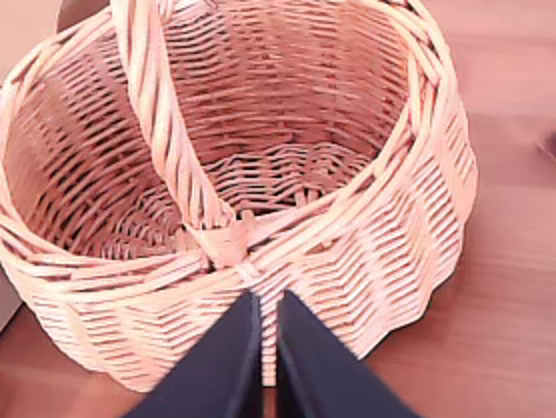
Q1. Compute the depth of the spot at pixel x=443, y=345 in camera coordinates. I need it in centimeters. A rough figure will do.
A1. 42 cm

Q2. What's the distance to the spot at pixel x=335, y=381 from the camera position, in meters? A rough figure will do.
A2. 0.10 m

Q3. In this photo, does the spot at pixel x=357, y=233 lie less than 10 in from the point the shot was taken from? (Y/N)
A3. N

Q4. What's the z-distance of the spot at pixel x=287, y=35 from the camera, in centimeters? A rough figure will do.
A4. 45 cm

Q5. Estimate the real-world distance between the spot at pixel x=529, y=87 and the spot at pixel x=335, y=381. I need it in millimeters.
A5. 422 mm

